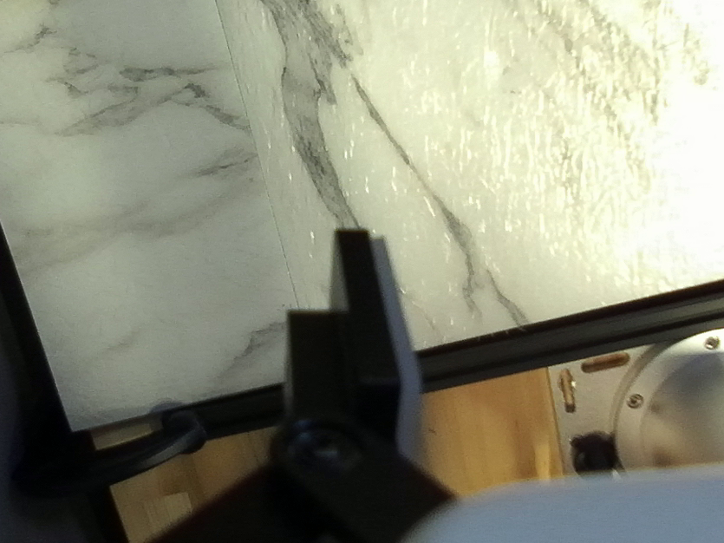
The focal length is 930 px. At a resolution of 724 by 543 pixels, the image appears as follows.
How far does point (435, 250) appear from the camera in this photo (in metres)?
0.559

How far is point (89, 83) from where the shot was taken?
51.0 cm

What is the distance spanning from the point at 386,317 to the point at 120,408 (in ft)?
1.576

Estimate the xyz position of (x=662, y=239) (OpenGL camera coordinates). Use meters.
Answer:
(0.170, 0.018, -0.568)

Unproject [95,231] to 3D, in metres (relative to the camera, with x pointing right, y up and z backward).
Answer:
(-0.153, 0.023, -0.537)

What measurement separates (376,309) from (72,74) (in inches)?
16.88

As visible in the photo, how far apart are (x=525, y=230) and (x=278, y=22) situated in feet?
0.599

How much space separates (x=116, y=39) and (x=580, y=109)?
256 millimetres

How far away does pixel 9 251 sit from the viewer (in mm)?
536

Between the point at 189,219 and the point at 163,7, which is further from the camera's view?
the point at 189,219

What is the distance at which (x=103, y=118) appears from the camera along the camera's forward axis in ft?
1.694

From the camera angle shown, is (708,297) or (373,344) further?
(708,297)

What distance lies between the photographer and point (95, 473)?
21.72 inches

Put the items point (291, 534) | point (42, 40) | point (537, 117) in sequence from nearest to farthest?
point (291, 534) → point (42, 40) → point (537, 117)

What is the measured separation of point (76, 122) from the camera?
516 millimetres

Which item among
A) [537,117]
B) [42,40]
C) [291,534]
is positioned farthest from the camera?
[537,117]

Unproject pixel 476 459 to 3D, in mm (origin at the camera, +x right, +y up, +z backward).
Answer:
(71, -118, -609)

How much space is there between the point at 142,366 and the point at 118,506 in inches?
4.20

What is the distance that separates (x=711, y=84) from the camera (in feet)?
1.773

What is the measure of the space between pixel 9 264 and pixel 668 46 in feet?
1.266

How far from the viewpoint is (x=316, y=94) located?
524mm

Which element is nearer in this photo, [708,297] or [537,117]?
[537,117]

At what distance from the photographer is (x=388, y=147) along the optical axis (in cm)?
53.7
